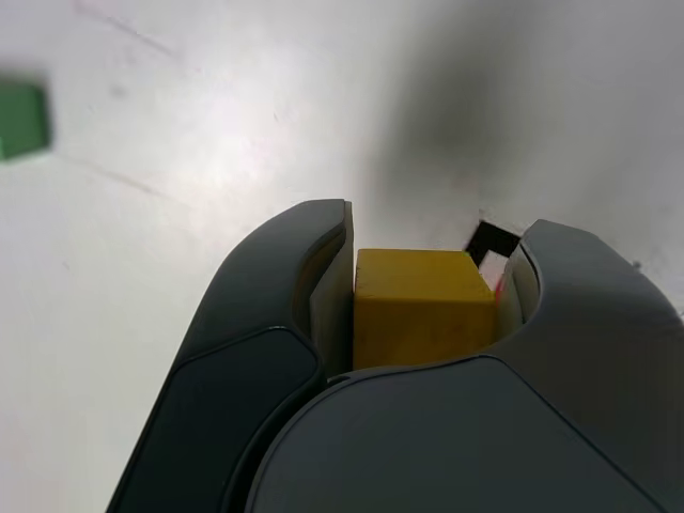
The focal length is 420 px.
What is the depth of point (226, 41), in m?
0.25
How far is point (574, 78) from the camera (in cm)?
25.9
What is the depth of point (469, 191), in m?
0.29
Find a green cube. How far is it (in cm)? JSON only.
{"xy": [20, 120], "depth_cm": 26.1}
